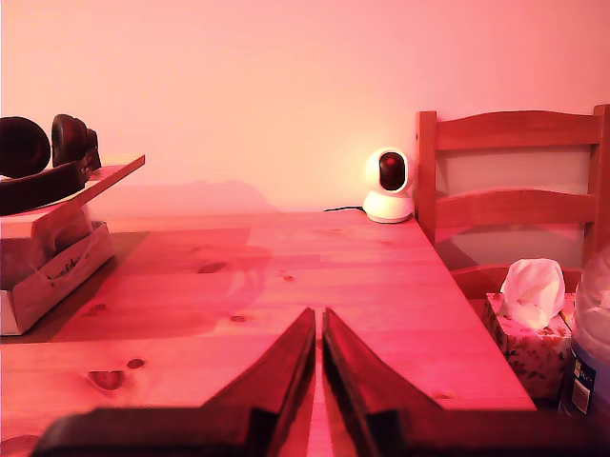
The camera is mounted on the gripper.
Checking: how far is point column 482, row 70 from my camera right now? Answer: Around 75.8 centimetres.
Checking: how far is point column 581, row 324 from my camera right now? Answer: Around 50.8 centimetres.
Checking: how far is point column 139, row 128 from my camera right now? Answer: Around 75.8 centimetres.
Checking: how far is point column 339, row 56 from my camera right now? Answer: Around 73.8 centimetres.
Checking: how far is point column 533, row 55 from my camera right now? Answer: Around 75.2 centimetres.
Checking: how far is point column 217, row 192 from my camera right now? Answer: Around 80.8 centimetres.
